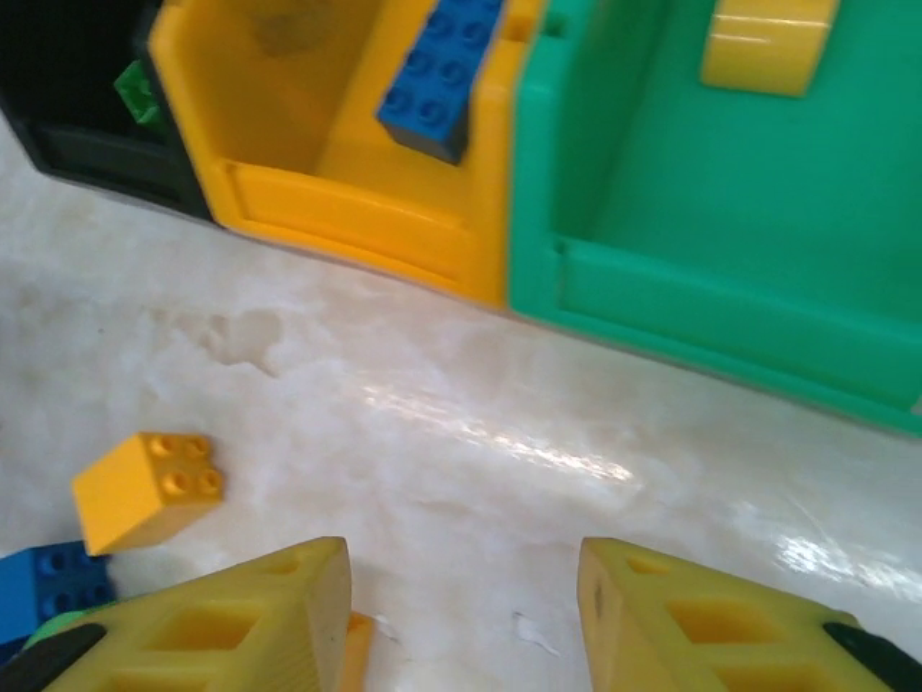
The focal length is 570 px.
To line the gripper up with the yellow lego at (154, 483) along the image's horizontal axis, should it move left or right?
left
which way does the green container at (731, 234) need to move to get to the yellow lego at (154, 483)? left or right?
left
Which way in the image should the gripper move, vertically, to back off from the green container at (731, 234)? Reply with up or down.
down
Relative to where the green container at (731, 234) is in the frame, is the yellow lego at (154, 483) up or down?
down
